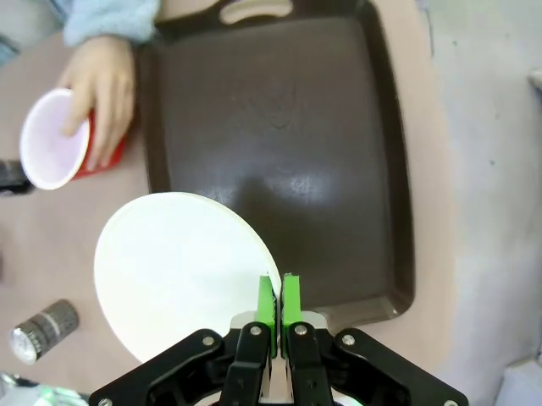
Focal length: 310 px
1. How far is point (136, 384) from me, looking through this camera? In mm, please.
73 mm
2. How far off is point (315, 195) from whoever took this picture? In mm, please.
340 mm
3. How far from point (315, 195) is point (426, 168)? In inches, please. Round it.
5 in
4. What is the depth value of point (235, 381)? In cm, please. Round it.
8 cm
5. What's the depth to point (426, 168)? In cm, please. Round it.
33 cm
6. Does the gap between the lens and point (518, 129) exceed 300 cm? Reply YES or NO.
NO
